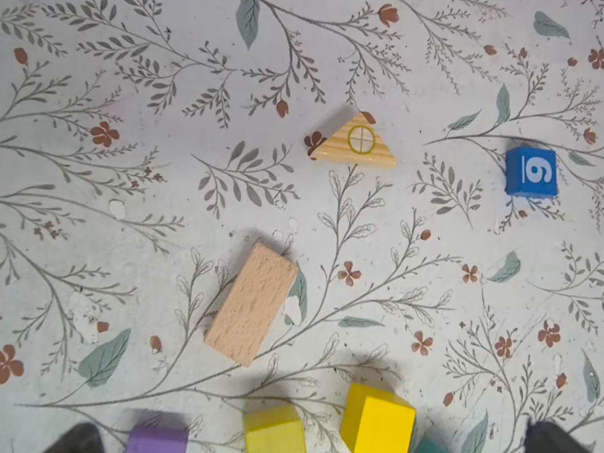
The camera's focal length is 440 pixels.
From the lens, the yellow cube at (379, 433) is about 0.25 metres away.
The actual distance between the triangle at (353, 140) and the yellow block at (274, 447) is close to 0.17 metres.
Going straight from the tan block at (251, 303) to the yellow cube at (379, 433) covers 0.10 metres.
Between the triangle at (353, 140) and the yellow block at (274, 447), the one closer to the camera is the yellow block.
The range from the camera to the tan block at (251, 303) is 0.26 metres.
The distance between the lens and the spot at (75, 185) is 0.26 metres.
The spot at (287, 113) lies at roughly 0.29 metres from the camera.
A string stretched from the spot at (32, 66) to the spot at (233, 99) would measure 0.12 metres.
